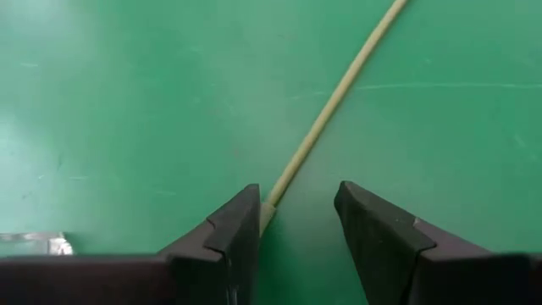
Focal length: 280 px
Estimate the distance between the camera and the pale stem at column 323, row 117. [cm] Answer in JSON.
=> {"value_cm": 11.7}
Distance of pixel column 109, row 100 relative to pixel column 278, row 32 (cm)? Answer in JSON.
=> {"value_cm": 9.1}
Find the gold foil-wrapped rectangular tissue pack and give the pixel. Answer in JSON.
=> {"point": null}
